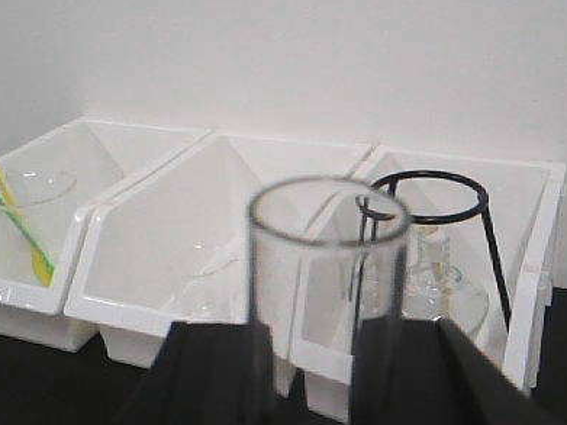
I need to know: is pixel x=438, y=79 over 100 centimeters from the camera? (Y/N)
N
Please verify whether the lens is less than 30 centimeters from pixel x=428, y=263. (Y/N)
N
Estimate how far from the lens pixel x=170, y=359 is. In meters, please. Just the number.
0.108
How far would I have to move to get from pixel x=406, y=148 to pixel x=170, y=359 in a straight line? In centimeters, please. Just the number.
52.7
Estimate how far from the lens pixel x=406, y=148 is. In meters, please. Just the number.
0.615
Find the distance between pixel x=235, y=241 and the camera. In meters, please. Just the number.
0.694
